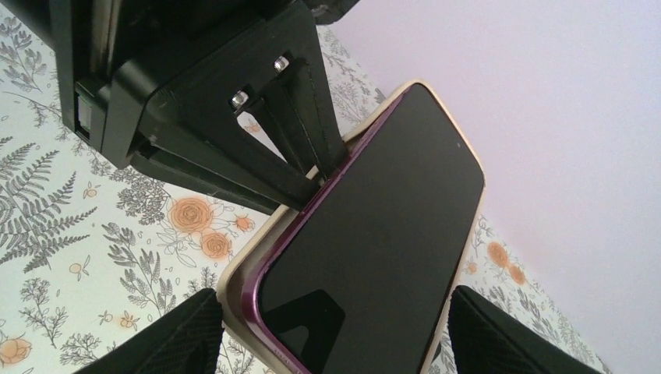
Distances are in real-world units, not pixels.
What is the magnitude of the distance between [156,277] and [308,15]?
28.1 centimetres

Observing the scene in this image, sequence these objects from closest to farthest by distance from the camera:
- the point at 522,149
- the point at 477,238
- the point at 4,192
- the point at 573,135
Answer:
the point at 4,192 < the point at 573,135 < the point at 522,149 < the point at 477,238

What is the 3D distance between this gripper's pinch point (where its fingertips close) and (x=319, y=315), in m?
0.006

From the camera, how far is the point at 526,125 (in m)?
0.445

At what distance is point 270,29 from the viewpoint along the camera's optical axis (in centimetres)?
10.1

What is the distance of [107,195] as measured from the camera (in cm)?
32.0

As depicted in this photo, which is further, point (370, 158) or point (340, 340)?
point (370, 158)

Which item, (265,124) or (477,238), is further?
(477,238)

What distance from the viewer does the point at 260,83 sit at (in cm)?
10.0

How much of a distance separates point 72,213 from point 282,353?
12.15 inches

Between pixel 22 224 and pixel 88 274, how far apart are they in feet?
0.231

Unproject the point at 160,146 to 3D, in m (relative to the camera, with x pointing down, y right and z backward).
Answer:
(-0.012, -0.049, -0.096)

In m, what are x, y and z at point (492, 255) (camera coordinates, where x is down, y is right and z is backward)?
(0.099, 0.240, -0.499)

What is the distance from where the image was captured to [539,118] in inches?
16.94

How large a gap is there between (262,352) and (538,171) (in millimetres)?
477

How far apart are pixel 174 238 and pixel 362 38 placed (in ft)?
1.492

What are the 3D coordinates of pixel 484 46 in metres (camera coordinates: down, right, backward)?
(-0.193, 0.205, -0.446)

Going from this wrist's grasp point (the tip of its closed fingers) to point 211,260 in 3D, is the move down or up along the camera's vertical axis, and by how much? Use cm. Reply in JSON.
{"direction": "down", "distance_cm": 3.6}

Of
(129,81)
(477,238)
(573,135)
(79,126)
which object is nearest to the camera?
(129,81)

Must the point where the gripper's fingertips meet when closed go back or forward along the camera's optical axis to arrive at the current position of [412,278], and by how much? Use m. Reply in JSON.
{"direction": "forward", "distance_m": 0.030}

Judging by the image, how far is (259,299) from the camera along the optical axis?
0.283 ft

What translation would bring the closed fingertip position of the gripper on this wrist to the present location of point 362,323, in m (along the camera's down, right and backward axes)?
(0.008, 0.008, -0.010)

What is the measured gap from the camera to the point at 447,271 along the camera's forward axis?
0.140m

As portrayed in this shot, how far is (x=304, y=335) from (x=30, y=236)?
1.018 ft

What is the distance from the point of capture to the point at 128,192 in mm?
330

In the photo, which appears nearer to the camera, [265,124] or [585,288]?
[265,124]

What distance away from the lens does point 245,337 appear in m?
0.093
